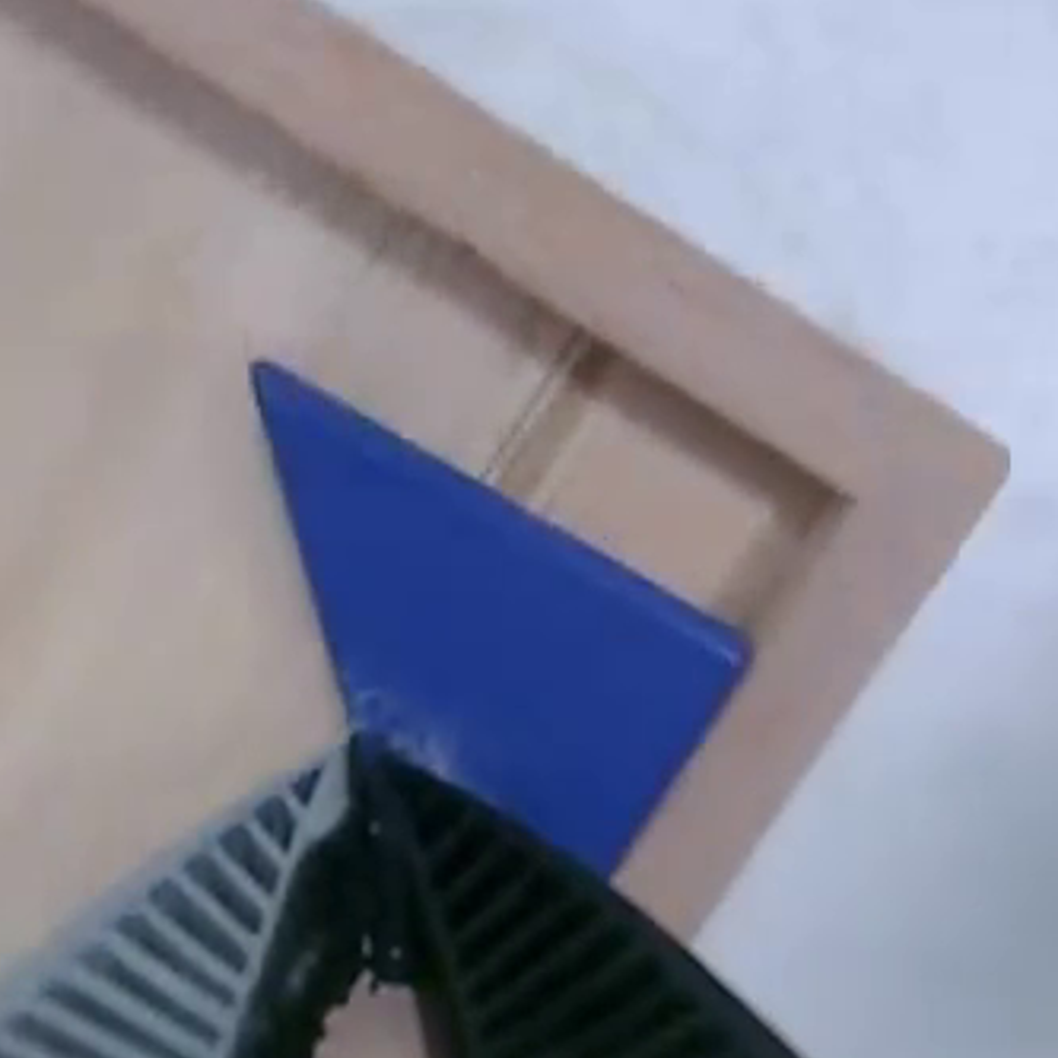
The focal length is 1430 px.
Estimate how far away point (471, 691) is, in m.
0.13
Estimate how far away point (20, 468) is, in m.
0.12
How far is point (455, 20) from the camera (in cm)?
11.7
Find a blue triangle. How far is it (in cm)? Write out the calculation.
Location: (497, 649)
Edges: (373, 733), (509, 499)
Apparent span = sqrt((509 - 373)**2 + (733 - 499)**2) = 271 px
Physical span ~ 2.4 cm
Depth = focal length * physical span / apparent span = 1430 * 2.4 / 271 = 12.7 cm
